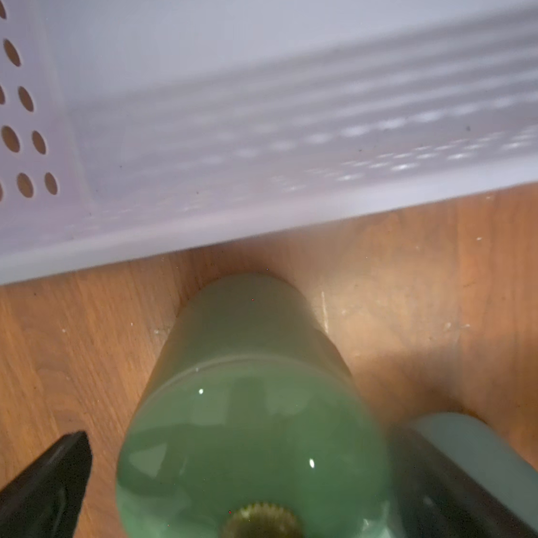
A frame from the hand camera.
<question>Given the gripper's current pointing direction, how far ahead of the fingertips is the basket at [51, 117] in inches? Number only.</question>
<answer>3.4</answer>
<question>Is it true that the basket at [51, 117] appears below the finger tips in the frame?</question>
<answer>no</answer>
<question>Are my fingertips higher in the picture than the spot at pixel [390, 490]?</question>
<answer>yes</answer>
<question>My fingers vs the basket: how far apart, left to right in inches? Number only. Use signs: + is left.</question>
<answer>3.2</answer>
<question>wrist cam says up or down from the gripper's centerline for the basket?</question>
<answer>up</answer>
